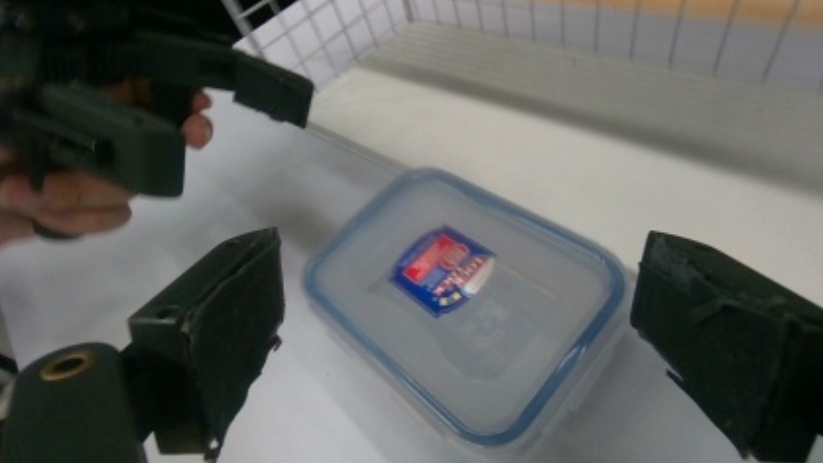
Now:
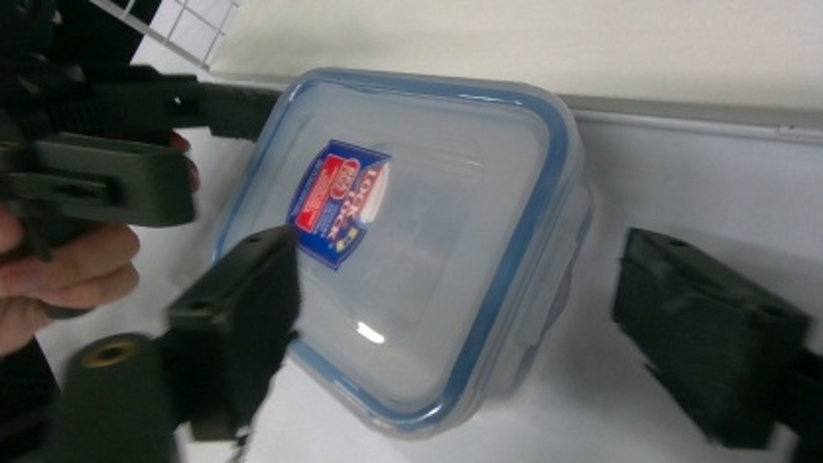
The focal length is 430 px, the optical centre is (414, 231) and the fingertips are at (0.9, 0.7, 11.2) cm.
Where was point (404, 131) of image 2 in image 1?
[505, 241]
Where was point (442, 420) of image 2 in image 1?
[505, 443]
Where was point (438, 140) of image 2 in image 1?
[532, 258]
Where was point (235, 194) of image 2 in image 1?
[343, 230]
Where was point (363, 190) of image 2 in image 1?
[469, 269]
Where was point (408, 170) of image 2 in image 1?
[506, 269]
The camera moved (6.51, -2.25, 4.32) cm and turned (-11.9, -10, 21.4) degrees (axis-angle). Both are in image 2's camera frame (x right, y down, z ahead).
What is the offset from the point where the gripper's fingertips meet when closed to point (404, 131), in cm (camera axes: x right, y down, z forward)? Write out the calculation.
Same point in image 1: (505, 241)
Lens distortion: small
With the camera's turn undone = (505, 241) rotated by (11.9, 10, -21.4) degrees = (569, 99)
Shift in x = 569 - 404 = 165 px
Pixels from centre = 569 - 414 = 155 px
Depth = (focal length * move right - pixels from centre * move ahead) / shift = (430 * 6.51 - 155 * 4.32) / 165 = (2799.3 - 669.6) / 165 = 2129.7 / 165 = 12.9 cm
Right of the camera = (x - centre x) * depth / focal length = (404 - 414) * 12.9 / 430 = -0.3 cm
Down from the camera = (y - centre y) * depth / focal length = (131 - 231) * 12.9 / 430 = -3.0 cm
From the fingertips = (right, down, depth) - fingertips = (-0.3, -3.0, 12.9) - (0.9, 0.7, 11.2) = (-1.2, -3.7, 1.7) cm
If I closed now, would that point be between the fingertips? no
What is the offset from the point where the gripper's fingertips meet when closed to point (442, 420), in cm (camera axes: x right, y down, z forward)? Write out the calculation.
Same point in image 1: (505, 443)
Lens distortion: small
With the camera's turn undone = (505, 443) rotated by (11.9, 10, -21.4) degrees = (633, 293)
Shift in x = 633 - 442 = 191 px
Pixels from centre = 633 - 414 = 219 px
Depth = (focal length * move right - pixels from centre * move ahead) / shift = (430 * 6.51 - 219 * 4.32) / 191 = (2799.3 - 946.08) / 191 = 1853.22 / 191 = 9.7 cm
Right of the camera = (x - centre x) * depth / focal length = (442 - 414) * 9.7 / 430 = 0.6 cm
Down from the camera = (y - centre y) * depth / focal length = (420 - 231) * 9.7 / 430 = 4.3 cm
From the fingertips = (right, down, depth) - fingertips = (0.6, 4.3, 9.7) - (0.9, 0.7, 11.2) = (-0.3, 3.6, -1.5) cm
If I closed now, would that point be between the fingertips? no
